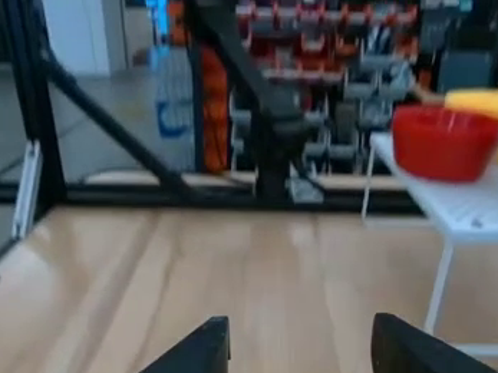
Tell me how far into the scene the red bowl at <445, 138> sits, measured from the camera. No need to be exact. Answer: roughly 48 cm
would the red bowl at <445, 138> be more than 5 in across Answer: no
